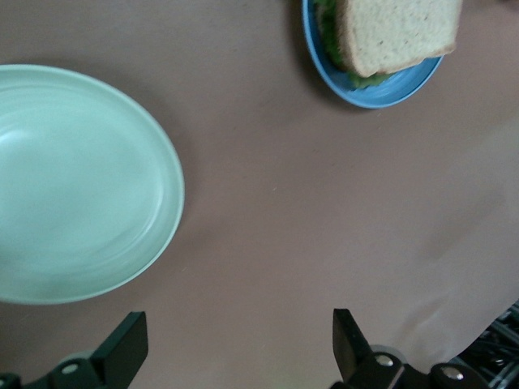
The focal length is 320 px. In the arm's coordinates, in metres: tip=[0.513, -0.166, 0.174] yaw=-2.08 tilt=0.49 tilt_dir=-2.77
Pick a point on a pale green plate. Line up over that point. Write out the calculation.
Pale green plate: pixel (74, 182)
Where the gripper would land: (183, 197)
Offset right in the image ≈ -0.091 m
Offset up in the image ≈ 0.033 m
Image right, in the arm's axes = (cos(yaw), sin(yaw)) = (cos(-2.08), sin(-2.08)) = (-0.487, -0.873)
Image up, in the arm's axes = (-sin(yaw), cos(yaw)) = (0.873, -0.487)
Move = offset right × image right + offset up × image up = -0.091 × (-0.487, -0.873) + 0.033 × (0.873, -0.487) = (0.073, 0.063) m
New position = tip + move = (0.513, -0.166) + (0.073, 0.063) = (0.586, -0.103) m
Distance to move = √(0.073² + 0.063²) = 0.096 m
Lined up before moving (within 0.02 m)? 0.096 ≥ 0.02, so no
